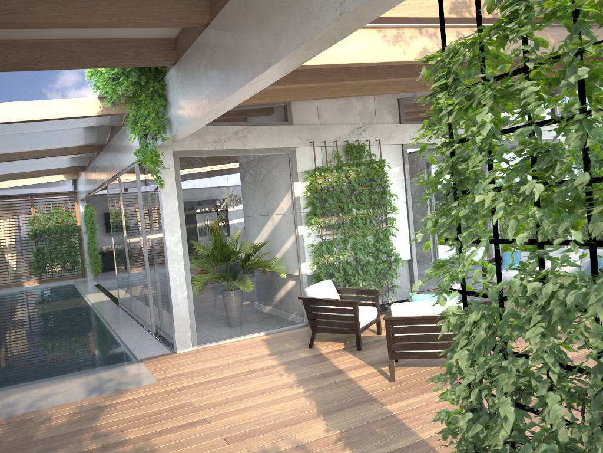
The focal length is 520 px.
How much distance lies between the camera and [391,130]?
335 inches

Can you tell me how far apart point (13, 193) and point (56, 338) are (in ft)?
35.9

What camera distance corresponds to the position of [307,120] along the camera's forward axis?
25.7 ft

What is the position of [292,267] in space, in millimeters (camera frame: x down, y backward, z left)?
(605, -7721, 126)

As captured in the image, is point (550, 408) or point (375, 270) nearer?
point (550, 408)

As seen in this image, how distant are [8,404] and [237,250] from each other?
3233mm

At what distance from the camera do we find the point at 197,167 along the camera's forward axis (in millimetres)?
7079

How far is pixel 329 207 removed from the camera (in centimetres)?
782

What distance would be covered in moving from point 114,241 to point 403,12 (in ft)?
28.9

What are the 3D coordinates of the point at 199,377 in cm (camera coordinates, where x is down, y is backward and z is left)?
(166, -576, 112)

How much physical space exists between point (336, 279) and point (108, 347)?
11.9ft

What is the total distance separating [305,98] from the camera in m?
7.23

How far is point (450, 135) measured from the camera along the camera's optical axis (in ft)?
7.31

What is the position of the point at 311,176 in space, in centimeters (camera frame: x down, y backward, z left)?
(-73, -770, -15)

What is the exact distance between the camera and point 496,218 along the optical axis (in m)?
1.91

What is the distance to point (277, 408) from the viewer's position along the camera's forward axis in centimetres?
464

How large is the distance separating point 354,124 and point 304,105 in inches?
35.9

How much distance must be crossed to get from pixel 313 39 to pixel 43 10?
2278 millimetres

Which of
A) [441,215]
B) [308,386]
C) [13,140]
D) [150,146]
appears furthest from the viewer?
[13,140]

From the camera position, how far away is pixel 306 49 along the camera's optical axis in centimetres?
317

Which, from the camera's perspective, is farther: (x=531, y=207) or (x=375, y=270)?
(x=375, y=270)

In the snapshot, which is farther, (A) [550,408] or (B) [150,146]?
(B) [150,146]

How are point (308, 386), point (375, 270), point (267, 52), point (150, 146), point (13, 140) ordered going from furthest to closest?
point (13, 140) → point (375, 270) → point (150, 146) → point (308, 386) → point (267, 52)
